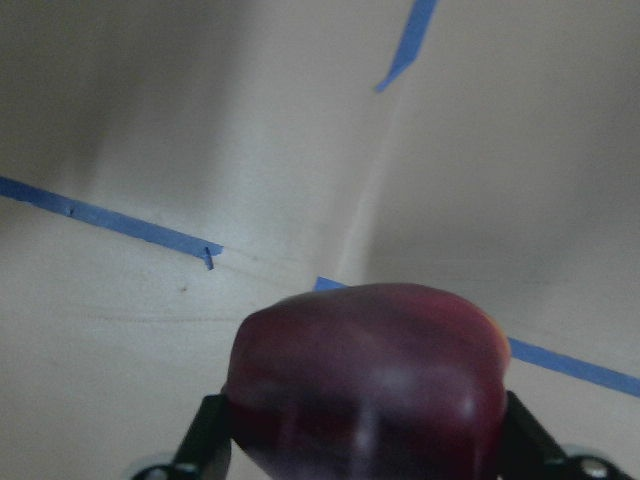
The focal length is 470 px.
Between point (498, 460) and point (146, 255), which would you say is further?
point (146, 255)

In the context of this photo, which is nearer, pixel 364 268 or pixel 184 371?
pixel 364 268

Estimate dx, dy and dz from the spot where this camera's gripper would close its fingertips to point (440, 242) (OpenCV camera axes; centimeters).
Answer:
(4.7, -5.6, 7.1)

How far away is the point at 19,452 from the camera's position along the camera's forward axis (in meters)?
0.276

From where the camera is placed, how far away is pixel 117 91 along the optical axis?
226mm

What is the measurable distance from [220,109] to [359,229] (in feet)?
0.292

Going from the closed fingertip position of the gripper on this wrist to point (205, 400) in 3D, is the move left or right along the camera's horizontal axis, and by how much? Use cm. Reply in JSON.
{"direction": "left", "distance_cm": 4.8}

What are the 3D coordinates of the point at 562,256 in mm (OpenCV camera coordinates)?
(118, 8, 228)

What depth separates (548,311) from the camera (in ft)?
0.769

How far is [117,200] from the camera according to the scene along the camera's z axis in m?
0.237

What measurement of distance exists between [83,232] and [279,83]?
12.8cm

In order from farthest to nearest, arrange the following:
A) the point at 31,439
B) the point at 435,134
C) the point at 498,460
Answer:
1. the point at 31,439
2. the point at 435,134
3. the point at 498,460

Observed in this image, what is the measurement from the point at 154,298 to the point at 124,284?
0.017 meters

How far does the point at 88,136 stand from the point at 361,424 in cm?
19.6

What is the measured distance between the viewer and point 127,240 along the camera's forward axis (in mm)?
242

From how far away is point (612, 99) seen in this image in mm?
211

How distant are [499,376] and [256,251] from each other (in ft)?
0.453

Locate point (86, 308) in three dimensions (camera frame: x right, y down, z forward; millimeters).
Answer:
(-128, 37, 252)

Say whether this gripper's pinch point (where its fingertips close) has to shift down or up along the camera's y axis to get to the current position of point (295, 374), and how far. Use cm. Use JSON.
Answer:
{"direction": "up", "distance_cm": 2.1}

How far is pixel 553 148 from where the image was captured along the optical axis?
8.55 inches

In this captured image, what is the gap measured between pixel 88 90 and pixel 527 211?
0.221 metres

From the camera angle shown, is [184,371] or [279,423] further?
[184,371]

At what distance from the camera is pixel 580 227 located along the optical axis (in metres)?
0.224

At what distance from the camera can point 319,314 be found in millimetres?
132

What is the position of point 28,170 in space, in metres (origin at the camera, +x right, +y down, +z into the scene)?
(-0.150, -0.036, 0.237)

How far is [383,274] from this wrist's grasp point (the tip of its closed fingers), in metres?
0.088

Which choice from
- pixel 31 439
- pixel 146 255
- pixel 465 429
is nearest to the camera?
pixel 465 429
